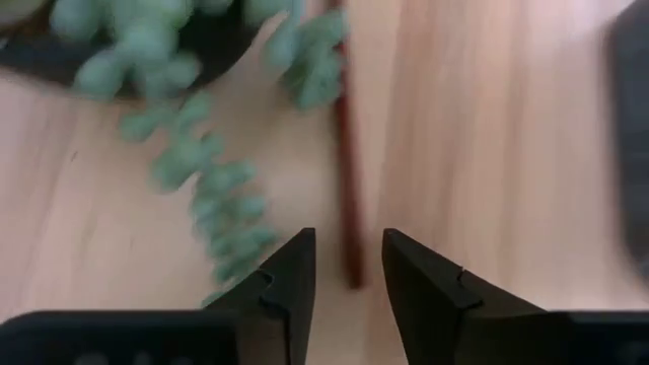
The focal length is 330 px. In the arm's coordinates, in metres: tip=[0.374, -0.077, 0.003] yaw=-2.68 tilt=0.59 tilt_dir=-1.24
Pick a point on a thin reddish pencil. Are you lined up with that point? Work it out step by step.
Thin reddish pencil: at (347, 193)
Spot straight below the gripper: (348, 242)
Gap right in the picture ≈ -0.001 m
Gap up in the picture ≈ 0.017 m
Picture right, in the arm's axes = (cos(yaw), sin(yaw)) = (cos(-2.68), sin(-2.68)) = (-0.895, -0.445)
Picture up, in the arm's axes = (-sin(yaw), cos(yaw)) = (0.445, -0.895)
Move = gap right * picture right + gap up * picture up = -0.001 * (-0.895, -0.445) + 0.017 * (0.445, -0.895) = (0.008, -0.015) m
Goal = tip + move = (0.374, -0.077) + (0.008, -0.015) = (0.382, -0.092) m
Length of the move = sqrt(0.008^2 + (-0.015)^2) = 0.017 m
Lined up (within 0.02 m)? 0.017 < 0.02, so yes
